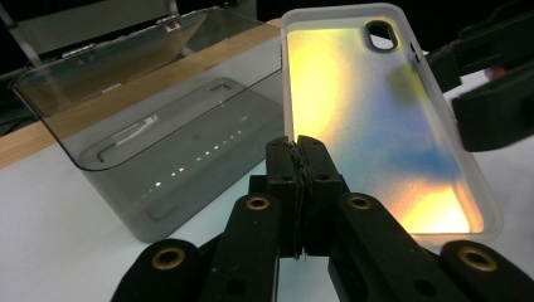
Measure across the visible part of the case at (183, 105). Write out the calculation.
Actual size ≈ 19.7 cm
Opposite edges: (127, 35), (241, 177)
Apparent size = sqrt((241 - 127)^2 + (177 - 35)^2) = 182 px
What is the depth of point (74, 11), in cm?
133.9
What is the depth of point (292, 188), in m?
0.075
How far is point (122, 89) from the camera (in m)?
0.319
